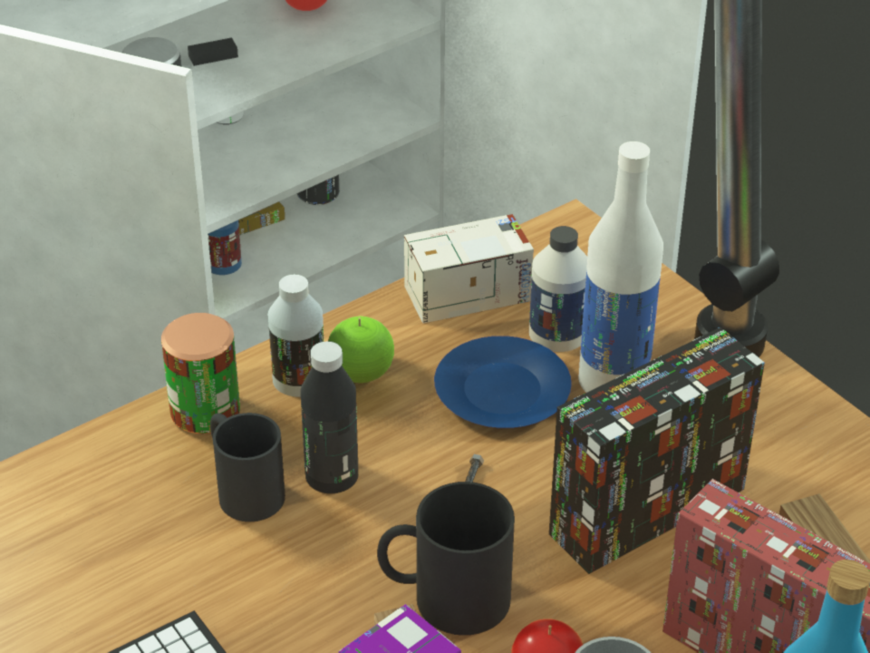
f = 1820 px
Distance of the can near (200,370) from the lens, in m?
1.84
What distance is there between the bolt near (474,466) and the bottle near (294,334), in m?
0.23
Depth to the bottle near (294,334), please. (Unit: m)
1.89
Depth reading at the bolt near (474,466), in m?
1.85
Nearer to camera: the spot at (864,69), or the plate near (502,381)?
plate near (502,381)
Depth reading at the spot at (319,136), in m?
2.85
